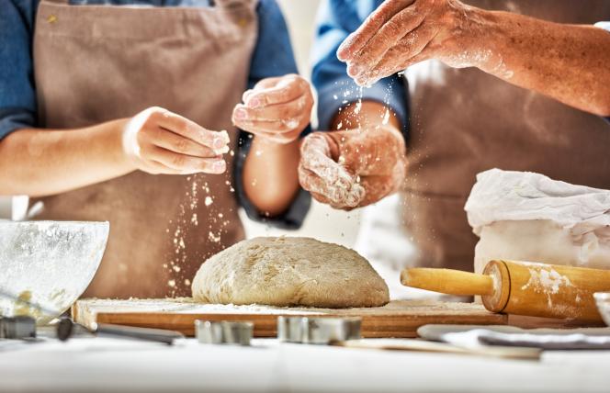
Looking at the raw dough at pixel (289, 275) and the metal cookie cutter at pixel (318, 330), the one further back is the raw dough.
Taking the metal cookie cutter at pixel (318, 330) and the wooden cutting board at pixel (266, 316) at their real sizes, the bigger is the wooden cutting board.
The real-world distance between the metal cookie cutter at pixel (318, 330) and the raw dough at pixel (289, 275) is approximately 18.6 cm.
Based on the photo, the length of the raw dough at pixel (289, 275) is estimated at 19.6 cm.
